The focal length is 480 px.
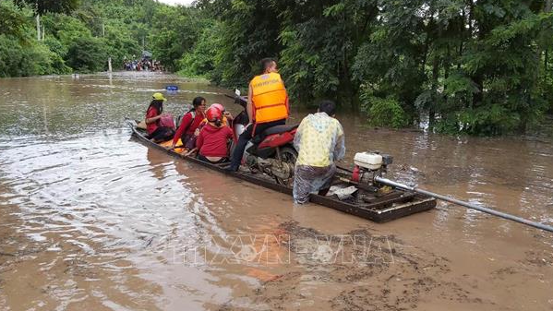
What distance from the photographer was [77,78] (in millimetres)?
36247

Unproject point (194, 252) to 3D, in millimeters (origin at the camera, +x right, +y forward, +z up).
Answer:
(-816, 4781, -963)

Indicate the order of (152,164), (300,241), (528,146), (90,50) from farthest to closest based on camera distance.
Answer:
1. (90,50)
2. (528,146)
3. (152,164)
4. (300,241)

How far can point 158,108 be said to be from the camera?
988 cm

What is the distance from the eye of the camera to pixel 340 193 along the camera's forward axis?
611cm

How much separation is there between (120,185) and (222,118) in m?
1.95

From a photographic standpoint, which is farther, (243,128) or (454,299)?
(243,128)

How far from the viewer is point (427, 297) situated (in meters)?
3.89

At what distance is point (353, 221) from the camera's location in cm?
562

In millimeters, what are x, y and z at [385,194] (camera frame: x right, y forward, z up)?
(1358, 5974, -483)

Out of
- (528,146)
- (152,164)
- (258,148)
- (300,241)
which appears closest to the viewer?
(300,241)

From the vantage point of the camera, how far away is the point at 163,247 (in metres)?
4.87

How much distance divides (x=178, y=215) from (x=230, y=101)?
1399cm

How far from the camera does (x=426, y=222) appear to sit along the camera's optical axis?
5.63m

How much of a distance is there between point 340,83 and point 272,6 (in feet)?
15.3

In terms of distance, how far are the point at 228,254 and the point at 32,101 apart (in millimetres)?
16310

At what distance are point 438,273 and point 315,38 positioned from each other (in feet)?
41.3

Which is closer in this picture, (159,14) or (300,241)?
(300,241)

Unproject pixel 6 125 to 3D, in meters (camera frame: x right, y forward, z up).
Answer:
(-6.96, 12.51, 0.79)

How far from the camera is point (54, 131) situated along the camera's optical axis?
38.6 feet

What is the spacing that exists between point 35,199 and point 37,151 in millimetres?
3429

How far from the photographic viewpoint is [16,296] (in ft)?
12.5

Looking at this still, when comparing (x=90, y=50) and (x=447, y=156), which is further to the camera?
(x=90, y=50)
